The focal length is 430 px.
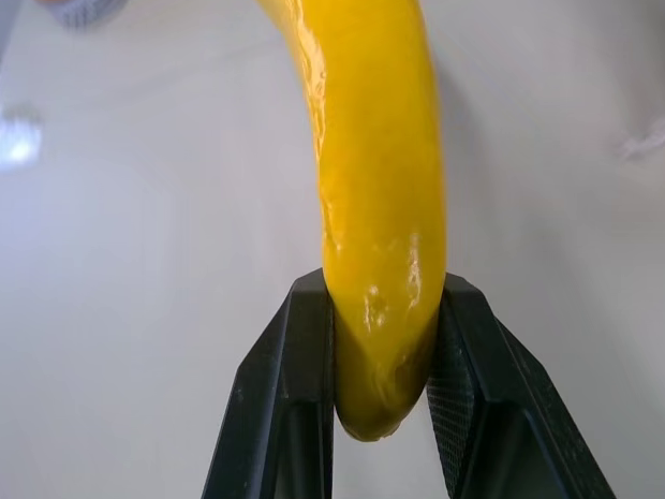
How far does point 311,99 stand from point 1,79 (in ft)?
1.350

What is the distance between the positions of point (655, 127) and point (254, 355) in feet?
0.651

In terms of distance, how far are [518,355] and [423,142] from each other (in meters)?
0.037

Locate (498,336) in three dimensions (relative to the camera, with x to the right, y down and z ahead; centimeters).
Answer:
(2.6, 1.4, 6.6)

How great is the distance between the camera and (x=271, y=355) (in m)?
0.064

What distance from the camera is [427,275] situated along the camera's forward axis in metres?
0.069

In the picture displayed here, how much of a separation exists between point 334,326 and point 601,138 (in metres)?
0.171

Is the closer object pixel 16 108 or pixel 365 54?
pixel 365 54

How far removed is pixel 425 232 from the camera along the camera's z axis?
6.9 cm

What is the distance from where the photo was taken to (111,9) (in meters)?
0.343

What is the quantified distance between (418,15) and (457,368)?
62mm

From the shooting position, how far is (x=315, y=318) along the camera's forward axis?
0.067m

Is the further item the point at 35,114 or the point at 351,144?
the point at 35,114

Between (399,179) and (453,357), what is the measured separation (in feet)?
0.097

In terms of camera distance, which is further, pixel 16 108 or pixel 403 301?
pixel 16 108

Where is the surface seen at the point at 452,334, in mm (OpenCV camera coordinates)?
(19, 13, 67)

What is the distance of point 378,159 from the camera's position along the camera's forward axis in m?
0.069

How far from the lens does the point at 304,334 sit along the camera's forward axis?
0.064 m

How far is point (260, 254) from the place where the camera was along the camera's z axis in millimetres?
202

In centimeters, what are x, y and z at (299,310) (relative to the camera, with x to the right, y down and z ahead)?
(-0.5, 1.0, 6.9)

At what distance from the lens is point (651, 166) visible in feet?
0.556
